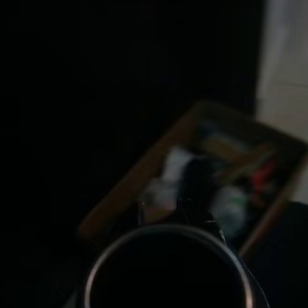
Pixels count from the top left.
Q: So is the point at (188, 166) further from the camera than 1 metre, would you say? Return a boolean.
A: False
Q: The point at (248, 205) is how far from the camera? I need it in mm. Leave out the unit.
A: 555
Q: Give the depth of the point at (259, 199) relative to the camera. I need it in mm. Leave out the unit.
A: 563
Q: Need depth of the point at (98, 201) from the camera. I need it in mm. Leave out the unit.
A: 570
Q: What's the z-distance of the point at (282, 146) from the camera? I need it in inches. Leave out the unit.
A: 23.4
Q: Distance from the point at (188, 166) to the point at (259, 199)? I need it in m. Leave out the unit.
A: 0.123
